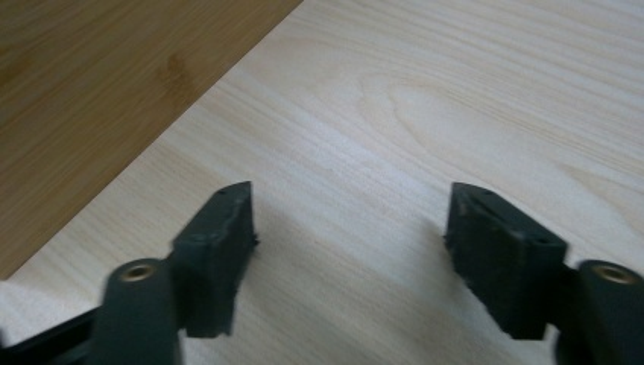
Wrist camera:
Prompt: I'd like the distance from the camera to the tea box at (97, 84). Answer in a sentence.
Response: The distance from the camera to the tea box at (97, 84) is 97 millimetres.

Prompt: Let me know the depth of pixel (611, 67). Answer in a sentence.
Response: Relative to the camera, pixel (611, 67) sits at a depth of 140 millimetres.

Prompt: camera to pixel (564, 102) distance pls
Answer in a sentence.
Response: From where the picture was taken, pixel (564, 102) is about 132 millimetres away.

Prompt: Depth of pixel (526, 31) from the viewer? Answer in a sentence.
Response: Along the camera's viewing axis, pixel (526, 31) is 151 millimetres out.

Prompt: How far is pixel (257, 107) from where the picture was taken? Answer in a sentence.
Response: The estimated depth of pixel (257, 107) from the camera is 133 millimetres.

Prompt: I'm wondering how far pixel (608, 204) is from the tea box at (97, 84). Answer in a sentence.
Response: The tea box at (97, 84) and pixel (608, 204) are 169 millimetres apart.

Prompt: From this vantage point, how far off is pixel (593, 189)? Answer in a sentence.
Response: Relative to the camera, pixel (593, 189) sits at a depth of 115 millimetres.

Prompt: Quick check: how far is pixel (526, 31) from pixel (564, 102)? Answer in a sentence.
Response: In the real scene, pixel (526, 31) and pixel (564, 102) are separated by 43 millimetres, point to point.

